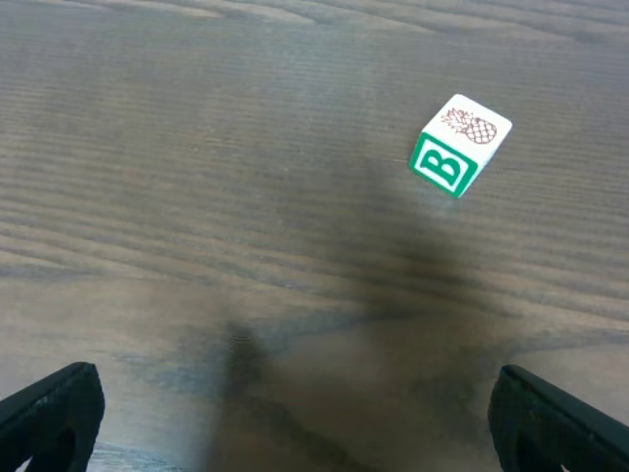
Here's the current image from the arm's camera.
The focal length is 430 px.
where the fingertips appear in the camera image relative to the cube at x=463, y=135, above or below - below
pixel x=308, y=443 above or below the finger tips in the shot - below
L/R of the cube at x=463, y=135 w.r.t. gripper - right
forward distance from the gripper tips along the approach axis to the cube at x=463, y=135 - 0.118 metres
